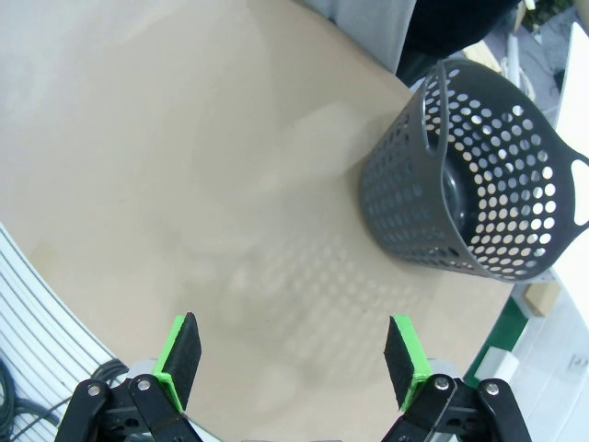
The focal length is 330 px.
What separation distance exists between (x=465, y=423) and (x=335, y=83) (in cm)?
48.9

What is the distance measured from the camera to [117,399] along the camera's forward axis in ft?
0.277

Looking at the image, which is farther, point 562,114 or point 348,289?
point 562,114

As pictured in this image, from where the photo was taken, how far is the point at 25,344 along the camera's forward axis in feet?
1.417

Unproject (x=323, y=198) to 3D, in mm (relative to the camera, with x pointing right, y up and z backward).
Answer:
(39, 41, -452)

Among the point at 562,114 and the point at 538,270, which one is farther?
the point at 562,114

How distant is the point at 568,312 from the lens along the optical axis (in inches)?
47.06

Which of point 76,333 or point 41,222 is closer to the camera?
point 41,222

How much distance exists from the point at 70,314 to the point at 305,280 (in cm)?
39.0

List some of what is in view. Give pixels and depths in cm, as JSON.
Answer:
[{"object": "black perforated plastic basket", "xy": [478, 202], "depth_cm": 45.6}]

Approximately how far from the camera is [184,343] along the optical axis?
11.6cm

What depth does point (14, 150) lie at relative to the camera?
35.4cm

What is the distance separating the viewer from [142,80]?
1.350ft

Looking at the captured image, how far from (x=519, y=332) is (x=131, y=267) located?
176.1 cm

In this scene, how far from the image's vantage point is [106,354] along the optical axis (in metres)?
0.464

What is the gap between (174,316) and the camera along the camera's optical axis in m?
0.389

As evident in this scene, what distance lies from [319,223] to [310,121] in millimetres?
148

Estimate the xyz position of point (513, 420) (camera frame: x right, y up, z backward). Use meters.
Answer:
(0.060, -0.053, -0.066)
